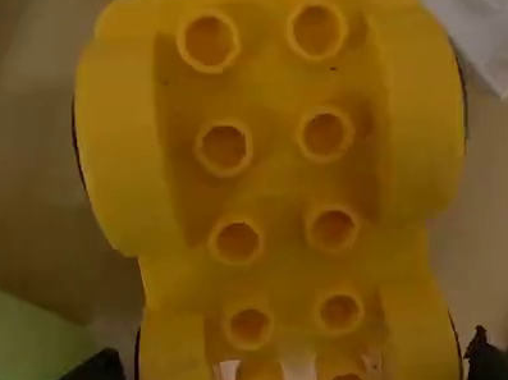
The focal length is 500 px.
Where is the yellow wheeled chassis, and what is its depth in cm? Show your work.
Position in the image: (274, 181)
Edge pixels: (116, 249), (427, 219)
Size in the image = sqrt((427 - 116)^2 + (249 - 219)^2) = 312 px
Real size ≈ 5.1 cm
Distance = focal length * real size / size in the image = 500 * 5.1 / 312 = 8.2 cm
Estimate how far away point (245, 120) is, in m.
0.078
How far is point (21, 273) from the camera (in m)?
0.106
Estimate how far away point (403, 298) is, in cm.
8.9
